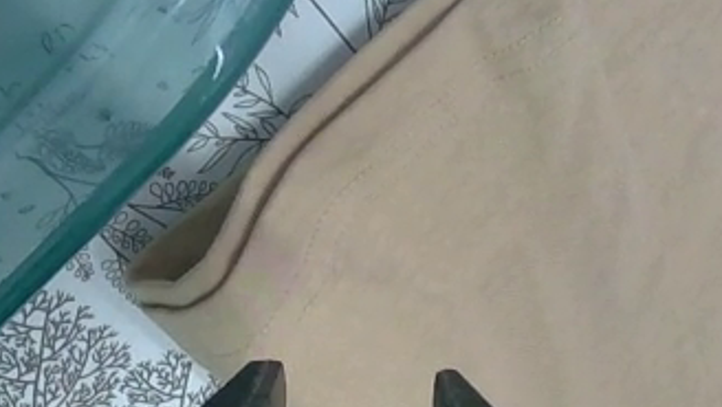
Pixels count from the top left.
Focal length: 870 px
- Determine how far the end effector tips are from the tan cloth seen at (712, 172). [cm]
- The fingertips are 16.0 centimetres from the tan cloth seen at (712, 172).
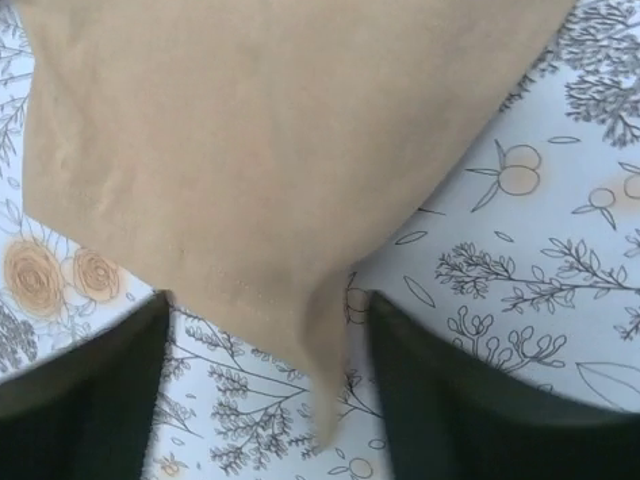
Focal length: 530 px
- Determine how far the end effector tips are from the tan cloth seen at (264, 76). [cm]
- The fingertips are 8.0 centimetres from the tan cloth seen at (264, 76).
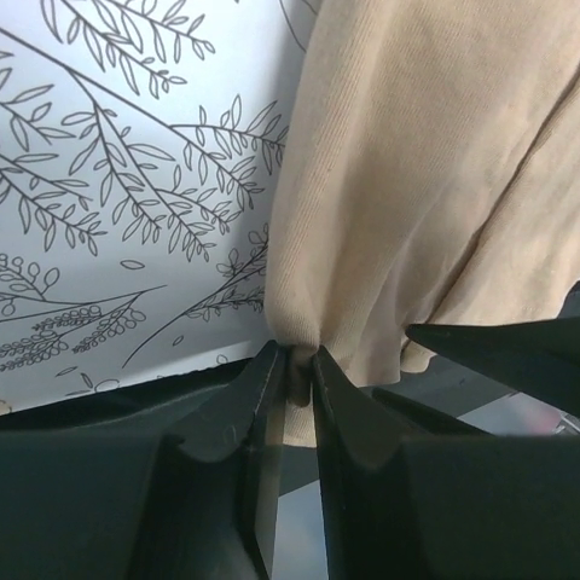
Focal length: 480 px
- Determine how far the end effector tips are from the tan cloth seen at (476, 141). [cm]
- The fingertips are 8.4 centimetres from the tan cloth seen at (476, 141).
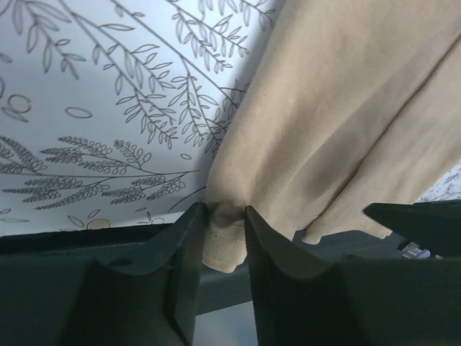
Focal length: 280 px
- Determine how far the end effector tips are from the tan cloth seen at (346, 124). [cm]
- The fingertips are 8.0 centimetres from the tan cloth seen at (346, 124).
